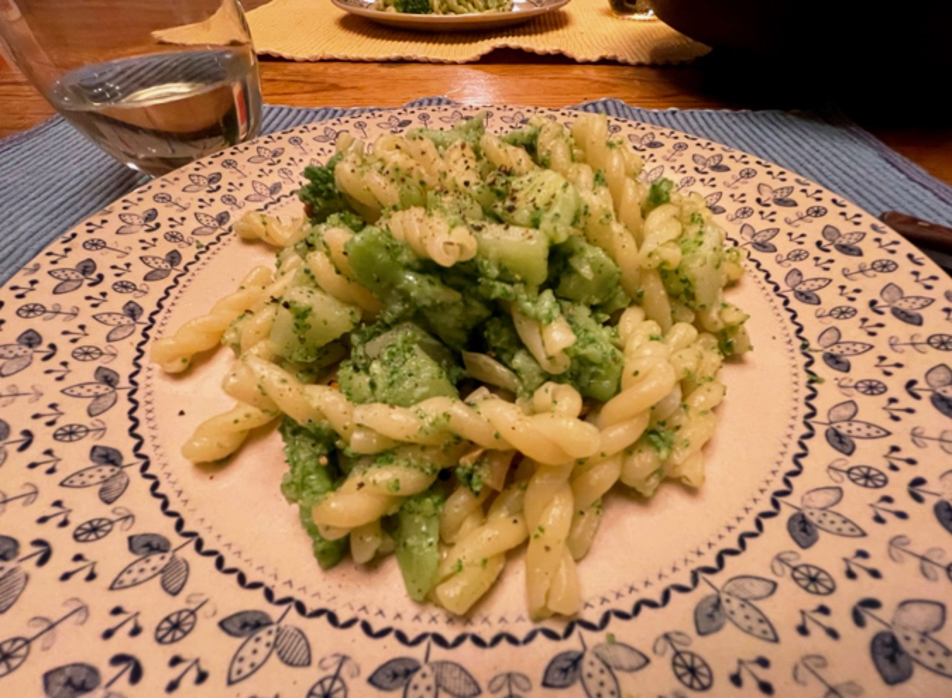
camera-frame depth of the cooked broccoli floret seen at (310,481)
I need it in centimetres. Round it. Close to 21 centimetres.
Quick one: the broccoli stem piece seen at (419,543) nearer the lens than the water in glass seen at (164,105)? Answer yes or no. Yes.
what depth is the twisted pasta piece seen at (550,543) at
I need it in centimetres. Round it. Maybe 19 centimetres.
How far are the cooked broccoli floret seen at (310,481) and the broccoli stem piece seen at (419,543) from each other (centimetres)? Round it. Roughly 3 centimetres in a straight line.
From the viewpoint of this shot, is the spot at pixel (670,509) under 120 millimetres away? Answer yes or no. No.
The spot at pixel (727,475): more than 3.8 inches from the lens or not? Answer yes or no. Yes.
